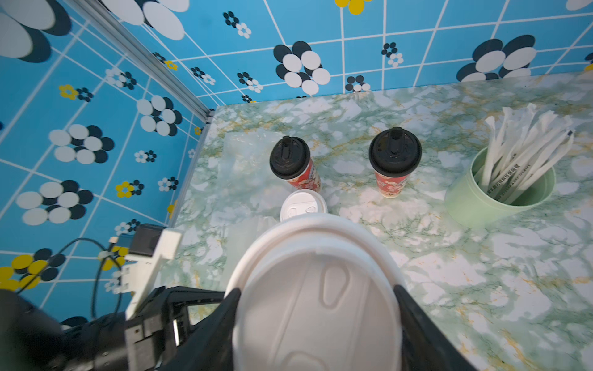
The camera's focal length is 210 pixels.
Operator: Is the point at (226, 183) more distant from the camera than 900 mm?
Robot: No
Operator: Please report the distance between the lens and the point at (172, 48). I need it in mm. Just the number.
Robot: 600
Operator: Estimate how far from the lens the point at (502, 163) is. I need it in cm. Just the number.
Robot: 34
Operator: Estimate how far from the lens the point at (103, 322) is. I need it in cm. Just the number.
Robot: 22
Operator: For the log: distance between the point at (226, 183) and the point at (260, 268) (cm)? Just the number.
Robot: 63
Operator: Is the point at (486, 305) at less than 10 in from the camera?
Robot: No
